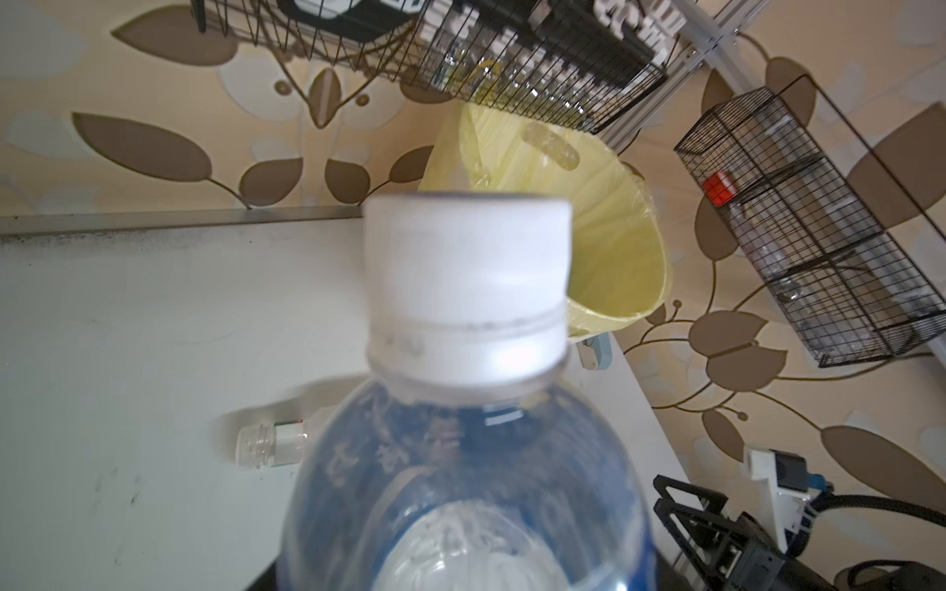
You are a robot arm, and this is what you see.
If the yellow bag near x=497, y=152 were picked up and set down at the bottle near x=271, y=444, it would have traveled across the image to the left.
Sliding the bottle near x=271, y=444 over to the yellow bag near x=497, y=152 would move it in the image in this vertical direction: up.
